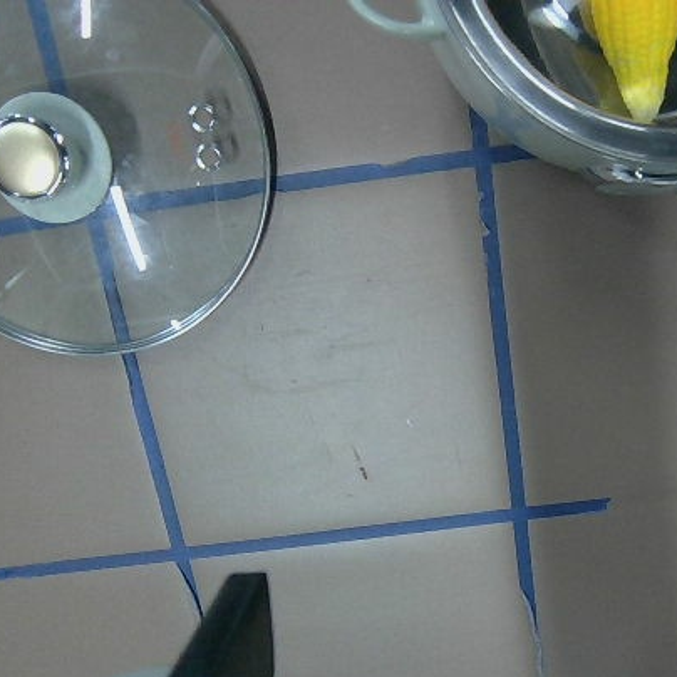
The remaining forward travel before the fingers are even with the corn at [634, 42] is 256 millimetres.
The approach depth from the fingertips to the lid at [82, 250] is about 342 millimetres.
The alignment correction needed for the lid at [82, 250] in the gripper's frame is 246 millimetres left and 62 millimetres up.
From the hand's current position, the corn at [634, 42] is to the right.
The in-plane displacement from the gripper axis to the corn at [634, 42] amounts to 72 millimetres right and 161 millimetres up.
